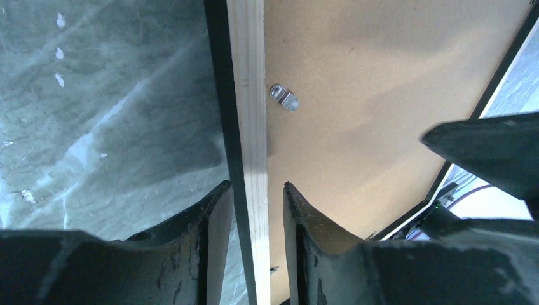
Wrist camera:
sideways alignment to the brown board located at (x=384, y=63): Right by 0.08 m.
the brown board located at (x=384, y=63) along-axis offset from the jaw tips: 0.08 m.
